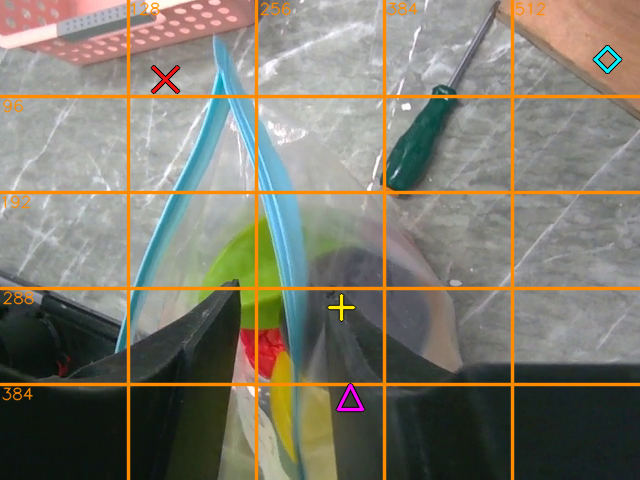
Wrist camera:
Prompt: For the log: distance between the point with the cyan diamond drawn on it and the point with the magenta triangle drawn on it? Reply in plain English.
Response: Just about 32.9 centimeters.

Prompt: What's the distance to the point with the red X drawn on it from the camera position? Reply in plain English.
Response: 39.2 centimeters.

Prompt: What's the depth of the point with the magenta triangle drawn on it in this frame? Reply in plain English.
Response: I'd say 7.9 centimeters.

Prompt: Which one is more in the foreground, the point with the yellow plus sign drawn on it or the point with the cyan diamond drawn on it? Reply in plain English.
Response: The closer one is the point with the yellow plus sign drawn on it.

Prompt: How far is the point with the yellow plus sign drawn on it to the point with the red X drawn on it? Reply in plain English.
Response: Best guess: 35.4 centimeters.

